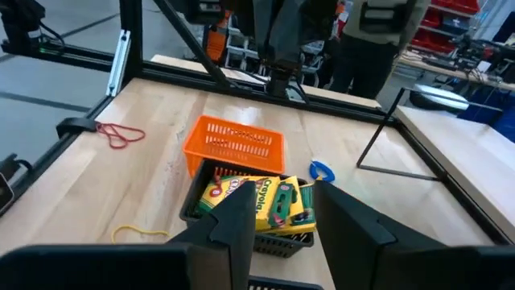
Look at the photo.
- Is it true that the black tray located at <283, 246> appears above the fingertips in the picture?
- no
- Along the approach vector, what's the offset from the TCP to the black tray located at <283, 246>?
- 14.7 cm
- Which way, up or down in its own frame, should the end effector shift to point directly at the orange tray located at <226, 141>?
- down
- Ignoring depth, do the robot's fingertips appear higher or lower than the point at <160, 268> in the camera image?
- higher
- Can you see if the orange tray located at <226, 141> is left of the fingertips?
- yes
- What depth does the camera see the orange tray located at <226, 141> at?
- 47.6 cm
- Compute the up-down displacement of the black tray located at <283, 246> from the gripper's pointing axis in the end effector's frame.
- down by 16.1 cm
